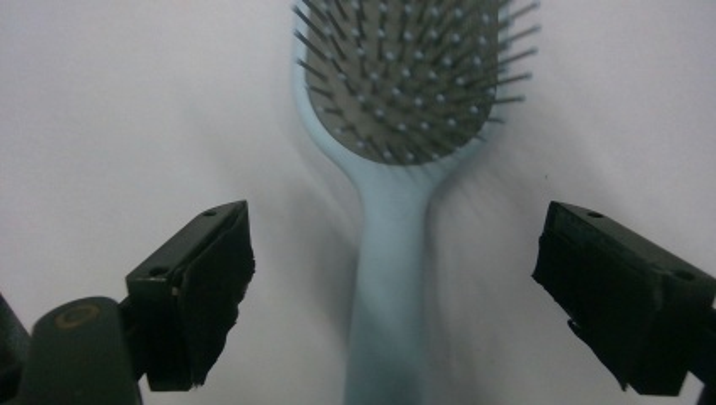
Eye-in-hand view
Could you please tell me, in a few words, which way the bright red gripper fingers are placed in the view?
They're black, at left and right.
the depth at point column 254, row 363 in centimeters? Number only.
13.5
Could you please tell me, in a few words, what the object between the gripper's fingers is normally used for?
Brushing or detangling hair.
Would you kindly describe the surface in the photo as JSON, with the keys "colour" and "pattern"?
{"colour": "white", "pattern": "plain"}
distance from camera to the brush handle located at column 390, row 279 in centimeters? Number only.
11.6
